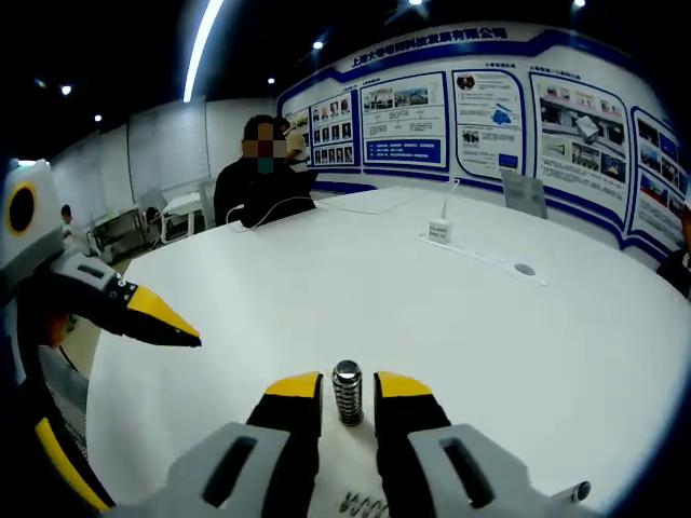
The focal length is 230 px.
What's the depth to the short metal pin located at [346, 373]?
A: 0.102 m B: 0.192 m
A
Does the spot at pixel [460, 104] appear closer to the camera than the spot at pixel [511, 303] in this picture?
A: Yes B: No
B
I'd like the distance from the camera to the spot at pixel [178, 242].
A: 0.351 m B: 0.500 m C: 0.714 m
B
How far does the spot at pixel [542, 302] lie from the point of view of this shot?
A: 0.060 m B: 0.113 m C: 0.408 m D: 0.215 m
D
